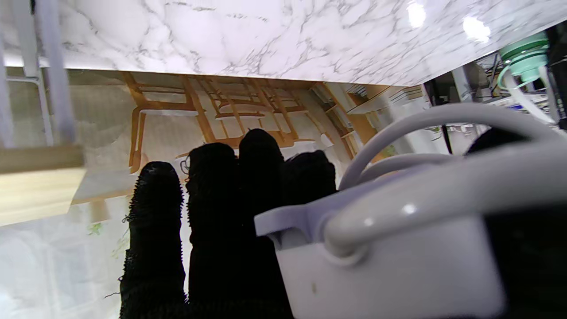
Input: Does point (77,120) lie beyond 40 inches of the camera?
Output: No.
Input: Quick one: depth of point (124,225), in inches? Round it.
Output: Roughly 18 inches.
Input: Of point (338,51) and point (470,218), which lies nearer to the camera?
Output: Point (470,218).
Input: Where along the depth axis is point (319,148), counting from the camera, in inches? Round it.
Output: Roughly 30 inches.
